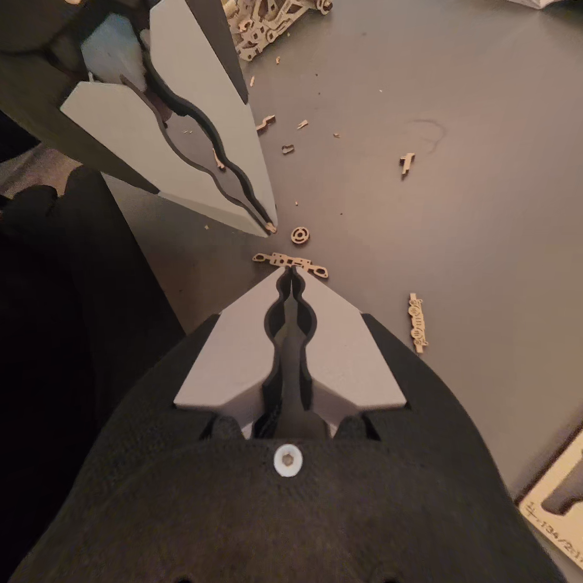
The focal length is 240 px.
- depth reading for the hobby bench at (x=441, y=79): 17.5 cm
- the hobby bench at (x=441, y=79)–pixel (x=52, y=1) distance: 21.6 cm
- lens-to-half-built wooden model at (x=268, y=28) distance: 23.2 cm
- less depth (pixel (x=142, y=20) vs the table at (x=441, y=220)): pixel (x=142, y=20)
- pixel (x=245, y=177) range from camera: 13.0 cm
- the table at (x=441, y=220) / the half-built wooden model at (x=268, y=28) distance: 25.0 cm
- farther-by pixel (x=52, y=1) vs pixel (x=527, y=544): 3.6 cm
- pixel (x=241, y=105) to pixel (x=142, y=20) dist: 4.4 cm
